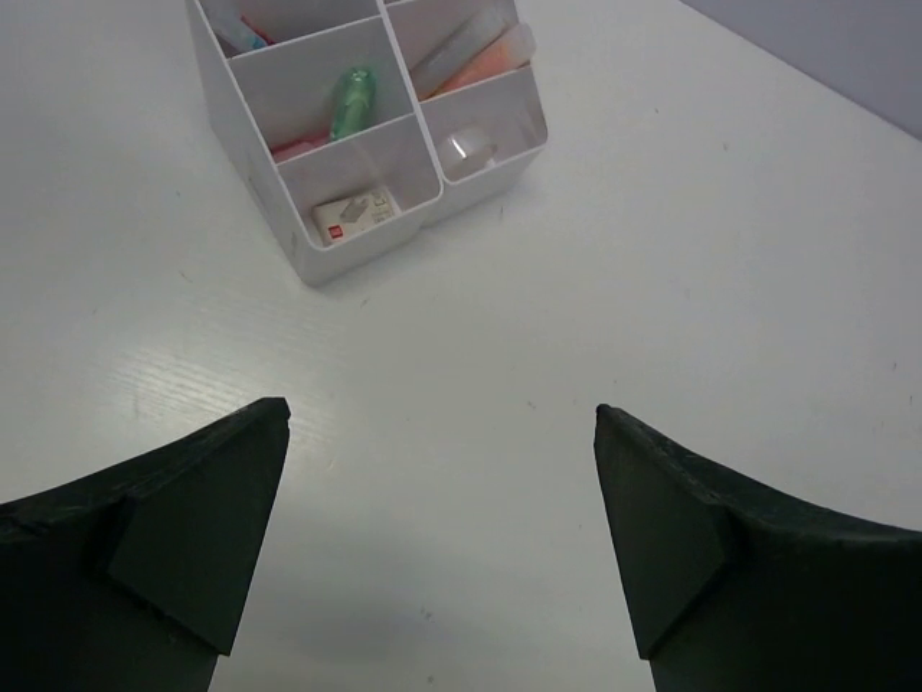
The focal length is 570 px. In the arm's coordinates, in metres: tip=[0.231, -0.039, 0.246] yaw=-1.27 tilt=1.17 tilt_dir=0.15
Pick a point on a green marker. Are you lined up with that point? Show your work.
Green marker: at (356, 85)
Where the gripper would land if lowered vertically: (326, 463)
Offset right in the image ≈ -0.008 m (measured in the arm's xy plane; from this camera angle, the point appears right of the landing spot)
Offset up in the image ≈ 0.224 m
Image right, in the arm's axes = (cos(yaw), sin(yaw)) = (cos(-1.27), sin(-1.27)) = (0.296, -0.955)
Image up, in the arm's axes = (-sin(yaw), cos(yaw)) = (0.955, 0.296)
Move = offset right × image right + offset up × image up = -0.008 × (0.296, -0.955) + 0.224 × (0.955, 0.296) = (0.212, 0.074) m
New position = tip + move = (0.231, -0.039) + (0.212, 0.074) = (0.443, 0.035) m
Distance to move = √(0.212² + 0.074²) = 0.225 m
Lined up (within 0.02 m)? 0.225 ≥ 0.02, so no
